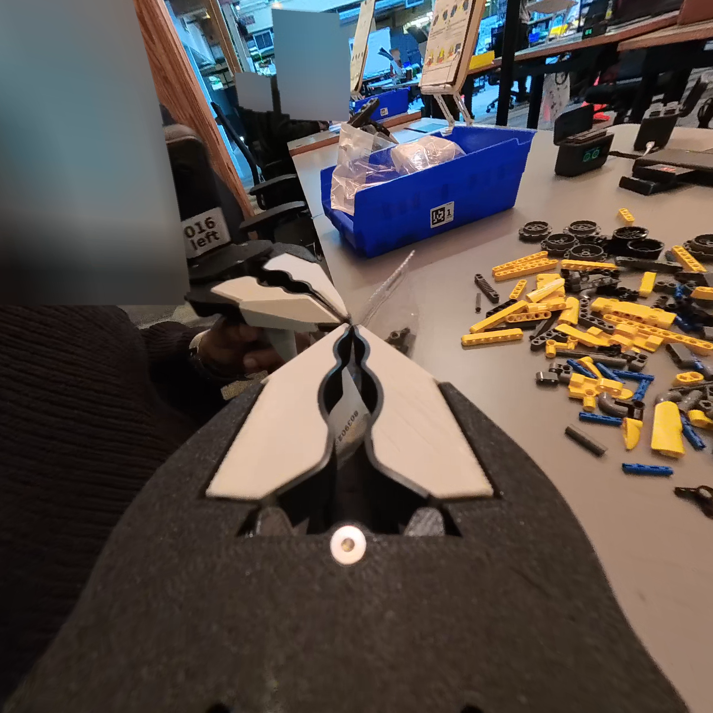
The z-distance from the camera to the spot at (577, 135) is 52.0 cm.
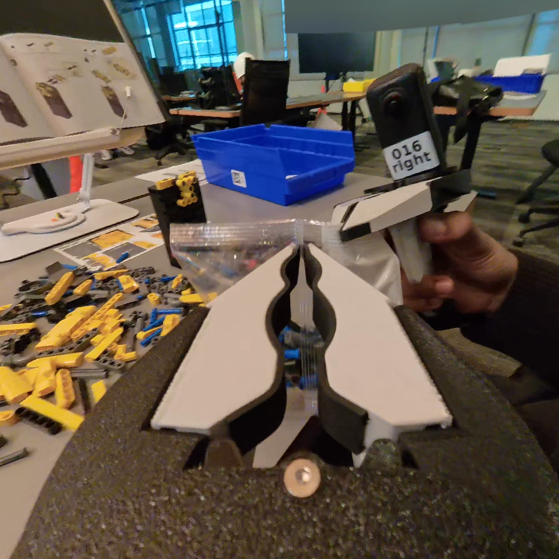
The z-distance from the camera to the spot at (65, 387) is 26.0 cm.
